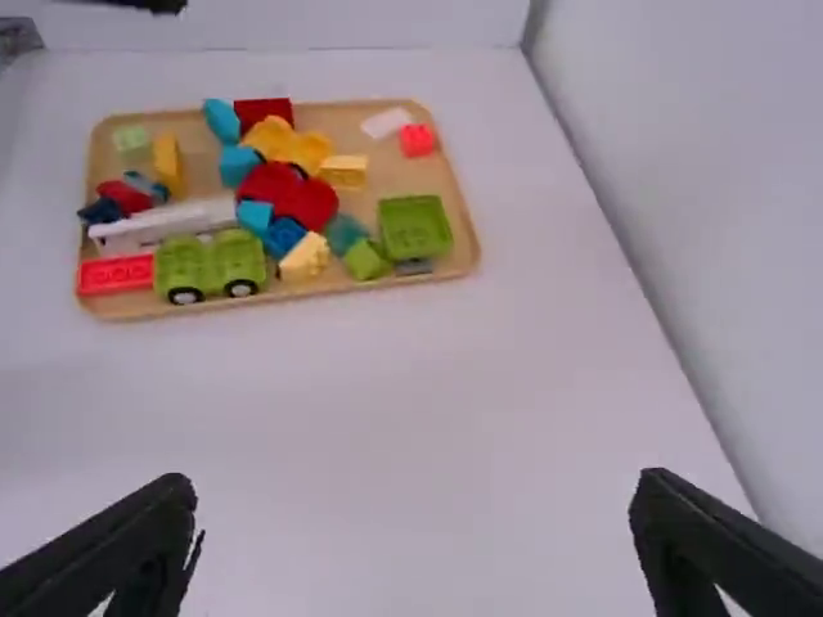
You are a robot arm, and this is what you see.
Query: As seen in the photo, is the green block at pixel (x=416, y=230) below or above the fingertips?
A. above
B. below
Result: A. above
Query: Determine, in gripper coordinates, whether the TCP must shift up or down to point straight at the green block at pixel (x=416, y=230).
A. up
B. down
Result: B. down
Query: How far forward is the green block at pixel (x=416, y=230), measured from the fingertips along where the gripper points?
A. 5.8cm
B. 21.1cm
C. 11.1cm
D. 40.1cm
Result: D. 40.1cm
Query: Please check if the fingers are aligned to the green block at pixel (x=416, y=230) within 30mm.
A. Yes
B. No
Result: B. No
